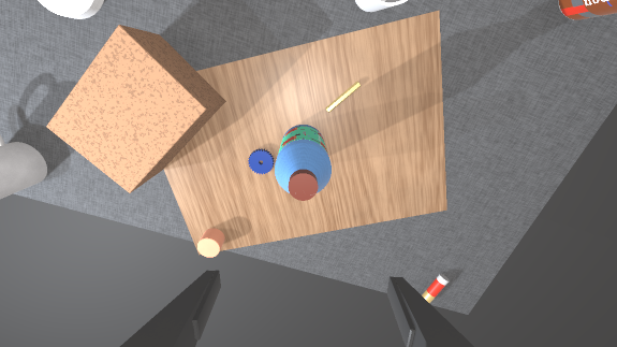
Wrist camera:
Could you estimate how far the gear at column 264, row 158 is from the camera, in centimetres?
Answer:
Its depth is about 43.2 cm.
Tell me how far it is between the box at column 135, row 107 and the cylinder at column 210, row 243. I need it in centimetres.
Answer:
Roughly 23.9 cm.
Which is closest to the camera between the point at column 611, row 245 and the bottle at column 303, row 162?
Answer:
Going with the bottle at column 303, row 162.
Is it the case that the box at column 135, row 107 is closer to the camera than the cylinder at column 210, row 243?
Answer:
yep
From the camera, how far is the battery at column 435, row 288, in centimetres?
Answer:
Roughly 51.8 cm from the viewpoint.
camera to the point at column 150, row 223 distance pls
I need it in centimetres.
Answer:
Estimated at 47.9 cm.
